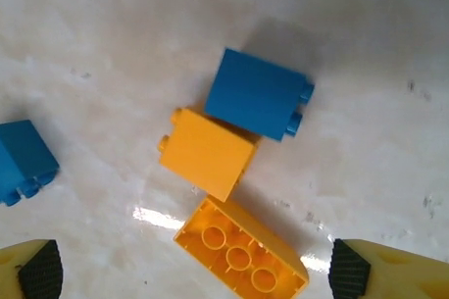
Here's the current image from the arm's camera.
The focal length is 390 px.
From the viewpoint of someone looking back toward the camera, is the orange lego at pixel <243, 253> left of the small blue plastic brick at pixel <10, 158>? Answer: Yes.
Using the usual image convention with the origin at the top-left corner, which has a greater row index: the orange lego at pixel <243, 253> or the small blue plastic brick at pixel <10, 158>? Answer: The orange lego.
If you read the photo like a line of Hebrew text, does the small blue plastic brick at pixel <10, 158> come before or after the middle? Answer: After.
